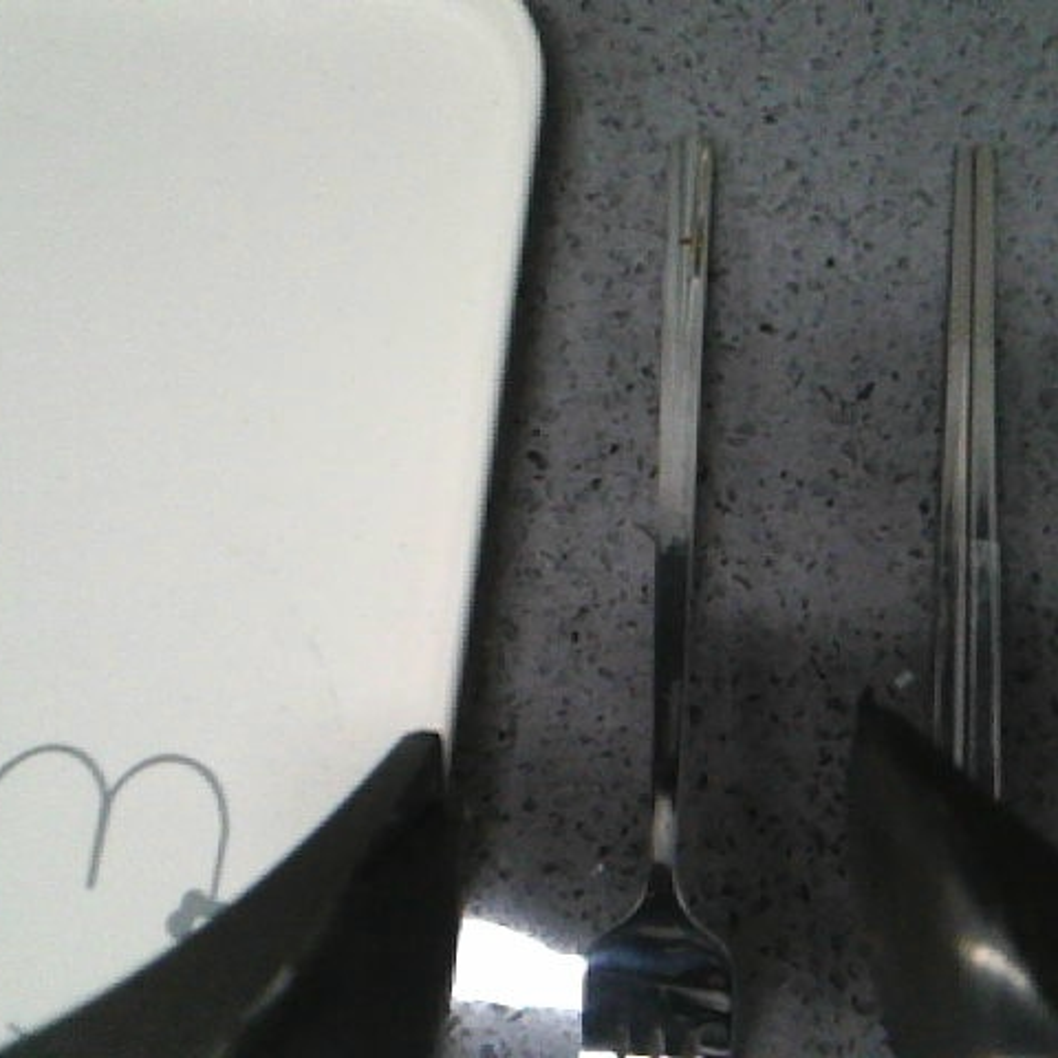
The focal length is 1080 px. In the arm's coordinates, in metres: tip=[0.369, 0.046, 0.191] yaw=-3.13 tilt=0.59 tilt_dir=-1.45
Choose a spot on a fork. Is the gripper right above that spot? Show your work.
Fork: at (660, 981)
Spot straight below the gripper: (686, 784)
Gap right in the picture ~ -0.004 m
Gap up in the picture ~ -0.028 m
Picture right, in the arm's axes = (cos(yaw), sin(yaw)) = (cos(-3.13), sin(-3.13)) = (-1.000, -0.012)
Picture up, in the arm's axes = (-sin(yaw), cos(yaw)) = (0.012, -1.000)
Move = gap right * picture right + gap up * picture up = -0.004 * (-1.000, -0.012) + (-0.028) * (0.012, -1.000) = (0.004, 0.028) m
Target = tip + move = (0.369, 0.046) + (0.004, 0.028) = (0.373, 0.074) m
Length of the move = sqrt(0.004**2 + 0.028**2) = 0.028 m
Lined up (within 0.02 m)? 0.028 >= 0.02, so no
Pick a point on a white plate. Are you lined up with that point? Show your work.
White plate: at (228, 221)
Spot straight below the gripper: (686, 784)
Gap right in the picture ~ -0.085 m
Gap up in the picture ~ 0.109 m
Picture right, in the arm's axes = (cos(yaw), sin(yaw)) = (cos(-3.13), sin(-3.13)) = (-1.000, -0.012)
Picture up, in the arm's axes = (-sin(yaw), cos(yaw)) = (0.012, -1.000)
Move = gap right * picture right + gap up * picture up = -0.085 * (-1.000, -0.012) + 0.109 * (0.012, -1.000) = (0.086, -0.108) m
Target = tip + move = (0.369, 0.046) + (0.086, -0.108) = (0.455, -0.062) m
Length of the move = sqrt(0.086**2 + (-0.108)**2) = 0.138 m
Lined up (within 0.02 m)? 0.138 >= 0.02, so no
